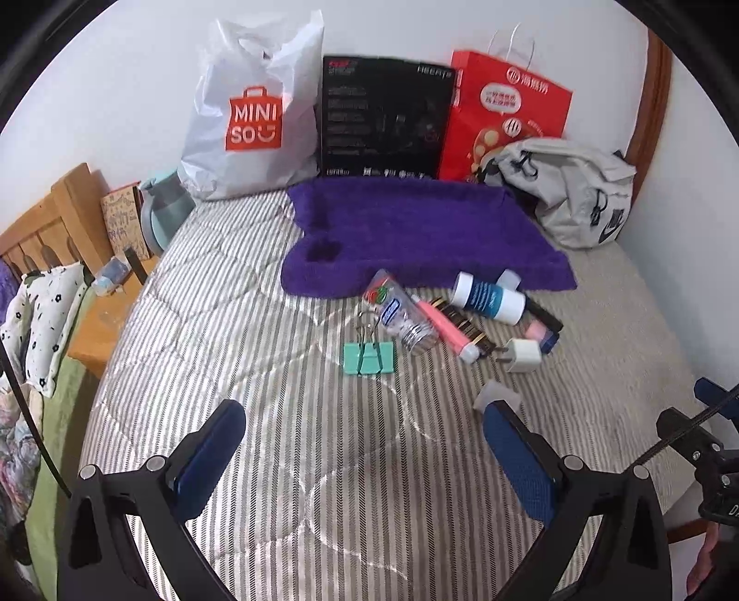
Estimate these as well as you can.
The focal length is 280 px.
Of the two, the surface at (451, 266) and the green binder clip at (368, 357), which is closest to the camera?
That would be the green binder clip at (368, 357).

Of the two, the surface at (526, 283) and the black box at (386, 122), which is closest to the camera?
That would be the surface at (526, 283).

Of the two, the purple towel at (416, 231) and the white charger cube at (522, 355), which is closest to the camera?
That would be the white charger cube.

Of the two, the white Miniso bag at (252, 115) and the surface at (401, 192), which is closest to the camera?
That would be the white Miniso bag at (252, 115).

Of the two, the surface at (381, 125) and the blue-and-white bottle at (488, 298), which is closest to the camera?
That would be the blue-and-white bottle at (488, 298).

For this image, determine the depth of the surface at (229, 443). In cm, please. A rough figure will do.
Depth: 9 centimeters.

